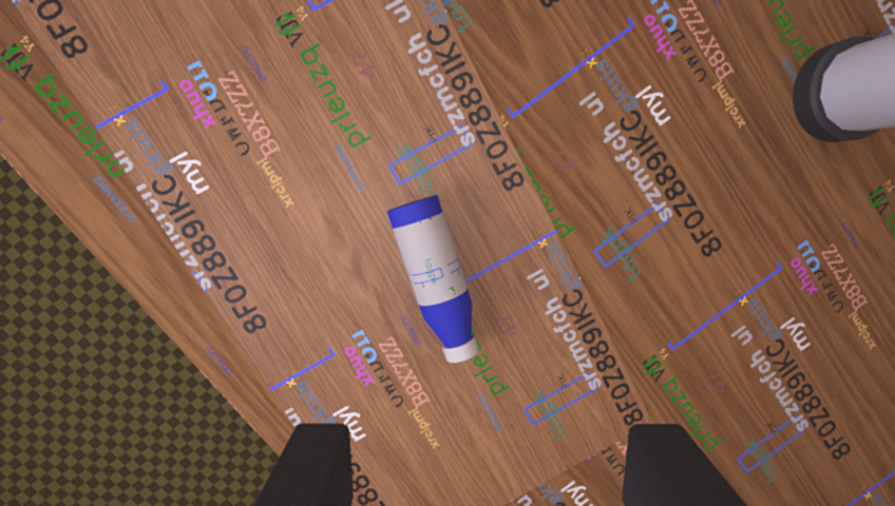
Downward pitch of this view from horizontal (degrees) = 80
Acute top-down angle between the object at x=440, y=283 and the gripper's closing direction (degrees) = 72
